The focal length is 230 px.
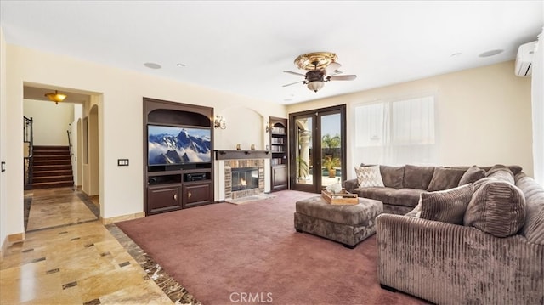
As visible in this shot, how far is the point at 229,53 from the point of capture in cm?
377

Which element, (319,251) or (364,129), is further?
(364,129)

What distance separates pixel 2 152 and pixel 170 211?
2.70 m

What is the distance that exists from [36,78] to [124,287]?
11.7 ft

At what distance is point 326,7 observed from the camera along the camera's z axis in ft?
8.43

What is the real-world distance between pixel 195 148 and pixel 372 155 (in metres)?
4.36

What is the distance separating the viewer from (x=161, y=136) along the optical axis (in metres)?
5.04

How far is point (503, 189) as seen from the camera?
166 cm

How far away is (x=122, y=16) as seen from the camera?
107 inches

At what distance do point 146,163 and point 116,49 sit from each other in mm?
2164

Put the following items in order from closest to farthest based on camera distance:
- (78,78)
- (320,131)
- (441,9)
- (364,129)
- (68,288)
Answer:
(68,288) < (441,9) < (78,78) < (364,129) < (320,131)

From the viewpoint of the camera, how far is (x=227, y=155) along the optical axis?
623cm

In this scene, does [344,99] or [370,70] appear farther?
[344,99]

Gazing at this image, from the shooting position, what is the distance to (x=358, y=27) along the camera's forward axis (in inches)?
118

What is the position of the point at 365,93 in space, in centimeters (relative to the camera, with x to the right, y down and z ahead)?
(243, -154, 608)

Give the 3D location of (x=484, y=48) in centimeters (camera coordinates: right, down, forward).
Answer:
(332, -162, 368)

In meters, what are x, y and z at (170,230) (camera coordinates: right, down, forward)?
(-1.64, 1.26, 3.79)

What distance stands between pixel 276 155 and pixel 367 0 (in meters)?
5.87

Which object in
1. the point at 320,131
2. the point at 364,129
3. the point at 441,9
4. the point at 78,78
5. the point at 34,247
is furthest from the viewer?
the point at 320,131

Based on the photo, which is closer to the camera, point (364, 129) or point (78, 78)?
point (78, 78)

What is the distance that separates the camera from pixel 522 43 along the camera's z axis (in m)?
3.47

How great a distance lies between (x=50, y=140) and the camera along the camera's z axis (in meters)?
10.7

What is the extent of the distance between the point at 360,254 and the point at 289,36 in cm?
296
